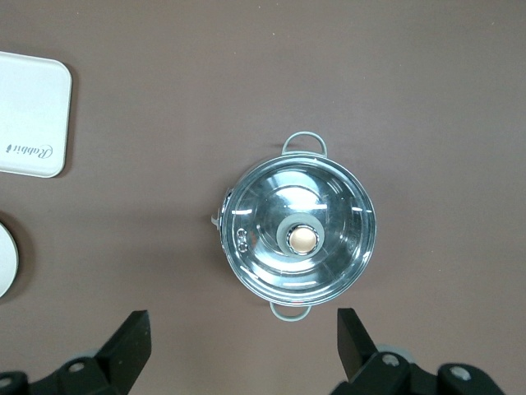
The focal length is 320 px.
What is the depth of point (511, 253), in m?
0.636
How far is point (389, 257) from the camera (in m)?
0.635
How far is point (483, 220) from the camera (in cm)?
63.0
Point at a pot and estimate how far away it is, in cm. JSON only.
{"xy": [299, 238], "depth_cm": 44.8}
